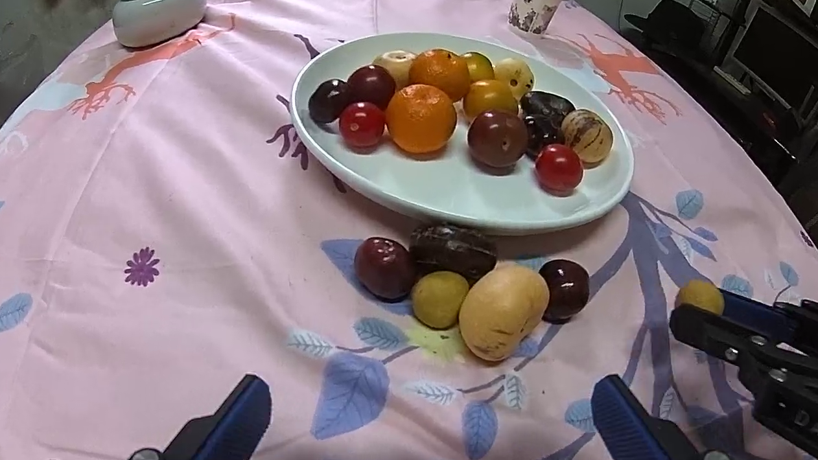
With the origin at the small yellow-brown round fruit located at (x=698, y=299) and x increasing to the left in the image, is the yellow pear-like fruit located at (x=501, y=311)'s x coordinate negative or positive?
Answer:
Positive
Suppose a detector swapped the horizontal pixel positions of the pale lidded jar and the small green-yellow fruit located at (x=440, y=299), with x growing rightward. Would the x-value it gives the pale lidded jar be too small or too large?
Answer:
Too large
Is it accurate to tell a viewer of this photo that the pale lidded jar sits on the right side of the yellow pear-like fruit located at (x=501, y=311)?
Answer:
No
